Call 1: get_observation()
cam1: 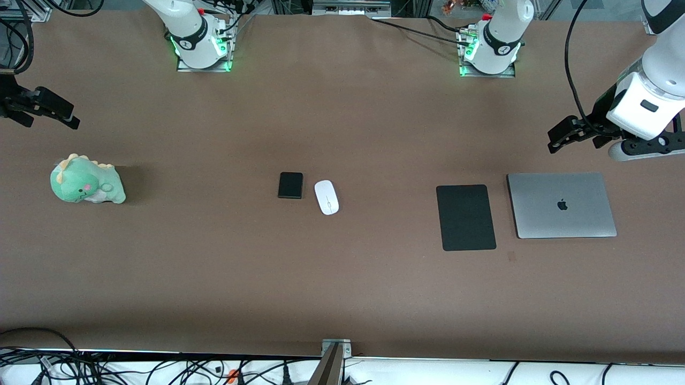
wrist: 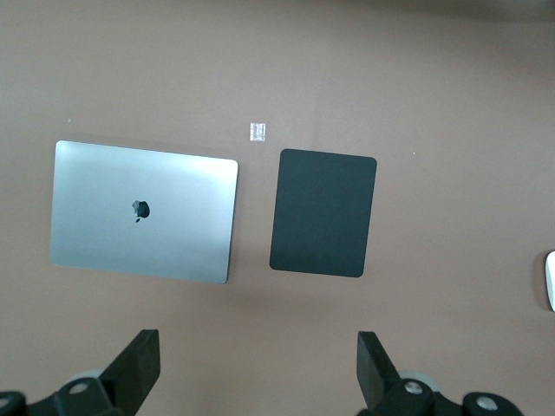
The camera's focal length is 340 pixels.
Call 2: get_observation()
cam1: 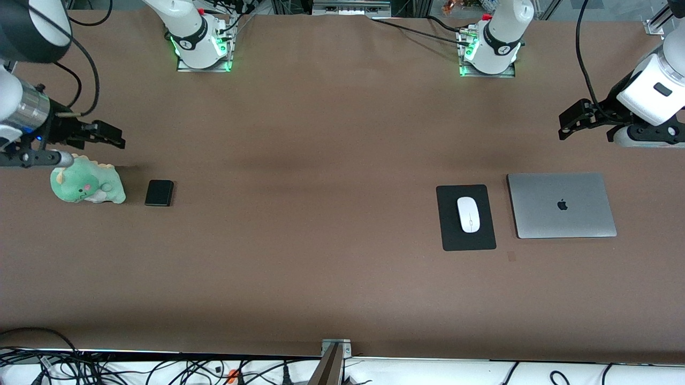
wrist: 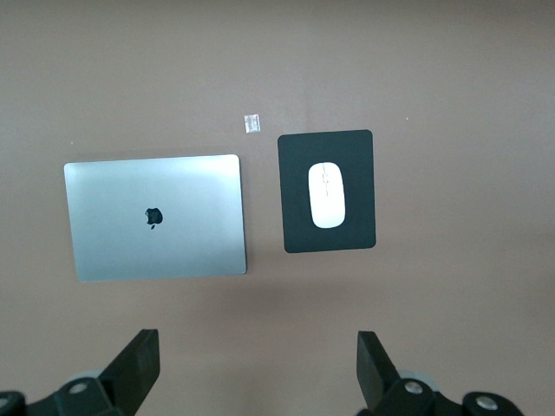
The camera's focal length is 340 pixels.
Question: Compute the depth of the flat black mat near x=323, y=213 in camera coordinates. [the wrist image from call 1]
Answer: About 57.2 centimetres.

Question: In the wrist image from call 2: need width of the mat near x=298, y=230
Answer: About 16.2 centimetres.

